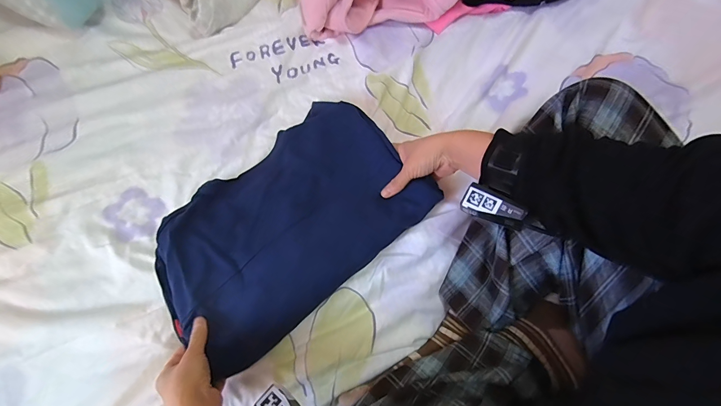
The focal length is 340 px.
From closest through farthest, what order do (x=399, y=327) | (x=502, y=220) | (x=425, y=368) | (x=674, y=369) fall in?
1. (x=674, y=369)
2. (x=502, y=220)
3. (x=425, y=368)
4. (x=399, y=327)

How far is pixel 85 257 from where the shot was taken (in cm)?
48.6

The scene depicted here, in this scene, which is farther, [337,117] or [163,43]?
[163,43]

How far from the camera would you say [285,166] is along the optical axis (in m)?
0.51

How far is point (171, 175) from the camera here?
52.5cm

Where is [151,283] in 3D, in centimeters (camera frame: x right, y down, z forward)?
(-29.1, 11.2, 47.8)

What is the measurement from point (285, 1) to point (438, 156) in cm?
42.2

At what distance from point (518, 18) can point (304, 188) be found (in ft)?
1.52

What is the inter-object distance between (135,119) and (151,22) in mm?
191

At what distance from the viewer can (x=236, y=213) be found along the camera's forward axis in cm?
48.3

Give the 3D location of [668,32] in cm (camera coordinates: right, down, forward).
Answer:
(51.2, -28.4, 57.2)

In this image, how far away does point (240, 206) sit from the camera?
0.49 m

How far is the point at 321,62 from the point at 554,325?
0.52 metres

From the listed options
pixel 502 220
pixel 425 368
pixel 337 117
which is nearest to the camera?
pixel 502 220

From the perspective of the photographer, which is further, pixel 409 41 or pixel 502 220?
pixel 409 41

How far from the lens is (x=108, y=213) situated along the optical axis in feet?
1.66

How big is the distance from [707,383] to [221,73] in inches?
25.98

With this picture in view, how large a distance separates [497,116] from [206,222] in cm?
46.6

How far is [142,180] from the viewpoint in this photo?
0.52 meters

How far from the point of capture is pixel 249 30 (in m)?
0.59

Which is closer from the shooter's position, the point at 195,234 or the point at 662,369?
the point at 662,369

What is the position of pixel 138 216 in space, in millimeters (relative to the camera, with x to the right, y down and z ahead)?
(-329, 20, 510)

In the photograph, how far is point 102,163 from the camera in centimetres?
52.5
